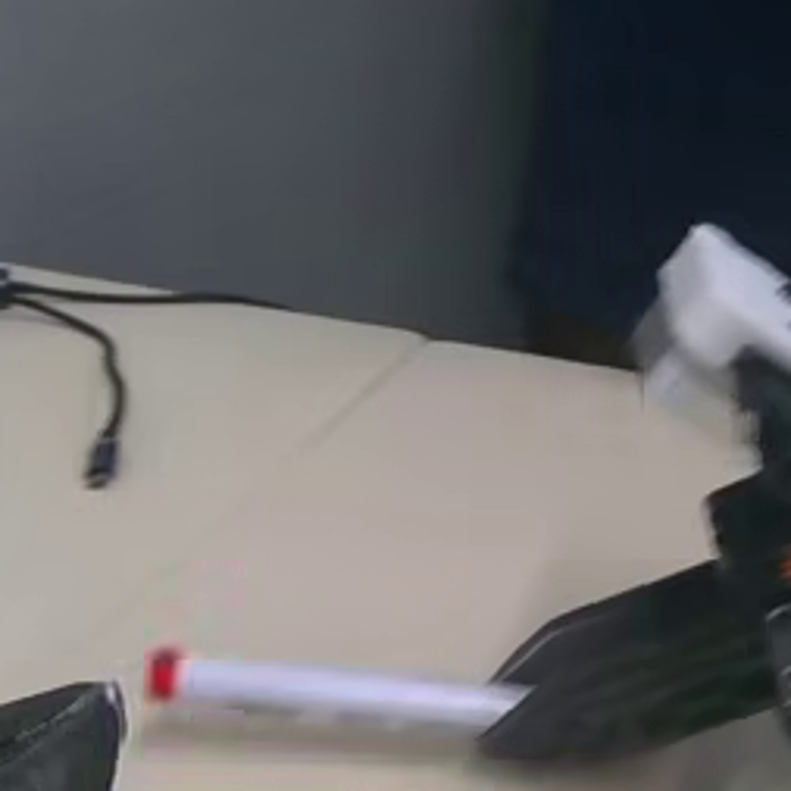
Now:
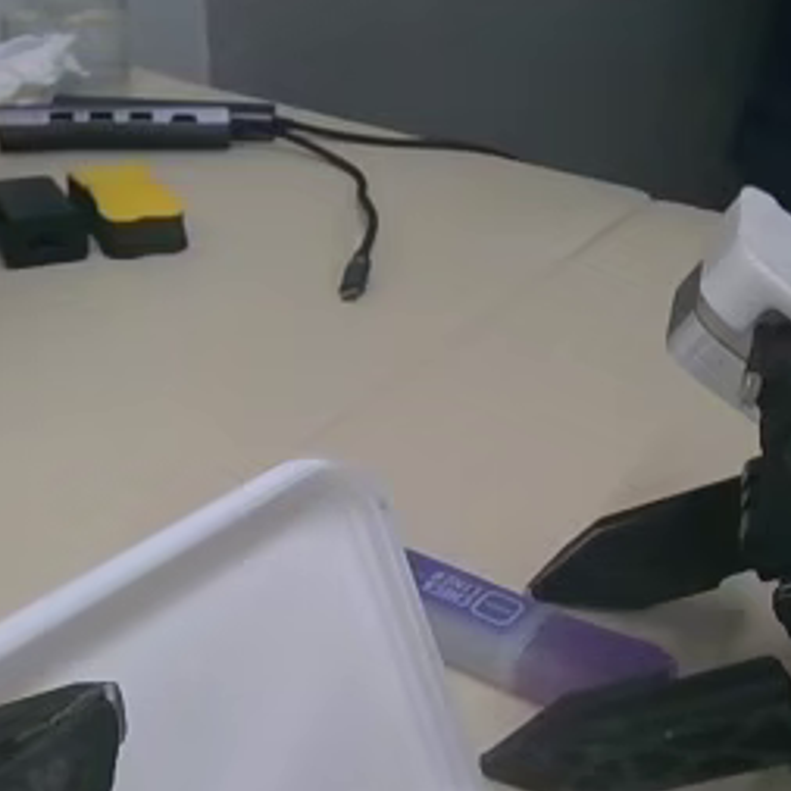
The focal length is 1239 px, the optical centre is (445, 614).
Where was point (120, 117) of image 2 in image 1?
out of view
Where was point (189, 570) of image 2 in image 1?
out of view
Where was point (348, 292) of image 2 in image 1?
[94, 478]
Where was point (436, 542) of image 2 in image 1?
[209, 789]
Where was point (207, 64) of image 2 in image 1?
out of view
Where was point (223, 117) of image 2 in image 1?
out of view
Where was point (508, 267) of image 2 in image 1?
[276, 430]
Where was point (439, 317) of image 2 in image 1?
[201, 497]
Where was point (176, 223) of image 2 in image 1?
out of view
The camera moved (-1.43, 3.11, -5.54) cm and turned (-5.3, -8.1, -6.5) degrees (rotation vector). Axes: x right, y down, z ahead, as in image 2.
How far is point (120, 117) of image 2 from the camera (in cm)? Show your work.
Match in image 1: out of view, so can't triangulate
Depth ≈ 62.3 cm
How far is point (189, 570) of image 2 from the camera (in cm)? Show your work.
Match in image 1: out of view, so can't triangulate
Depth ≈ 19.6 cm
